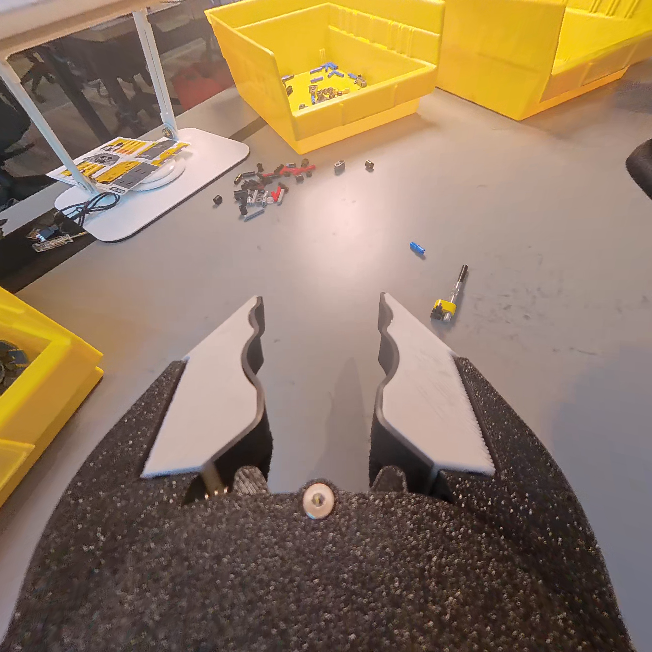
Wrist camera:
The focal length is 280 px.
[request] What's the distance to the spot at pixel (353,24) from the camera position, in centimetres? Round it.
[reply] 43
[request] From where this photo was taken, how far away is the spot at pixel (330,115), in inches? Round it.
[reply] 13
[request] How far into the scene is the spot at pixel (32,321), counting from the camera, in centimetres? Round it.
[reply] 16
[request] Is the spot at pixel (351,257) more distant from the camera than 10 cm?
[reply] yes
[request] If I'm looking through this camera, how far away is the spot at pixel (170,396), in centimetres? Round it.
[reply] 8
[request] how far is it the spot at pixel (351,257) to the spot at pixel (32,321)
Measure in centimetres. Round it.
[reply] 23
